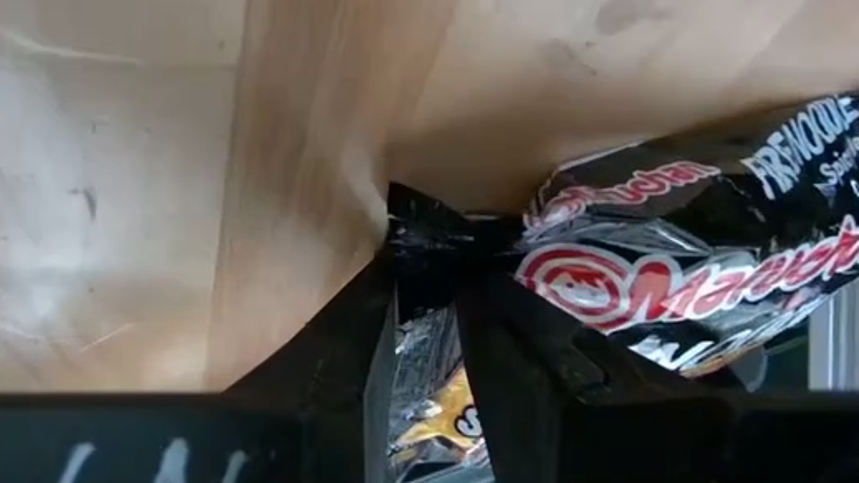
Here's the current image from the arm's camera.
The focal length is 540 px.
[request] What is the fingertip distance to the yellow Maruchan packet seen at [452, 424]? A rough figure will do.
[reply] 3 cm
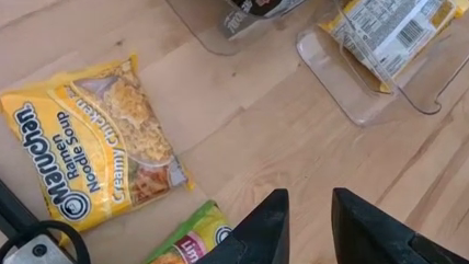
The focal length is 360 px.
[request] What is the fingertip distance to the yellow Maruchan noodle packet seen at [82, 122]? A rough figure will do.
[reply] 25 cm
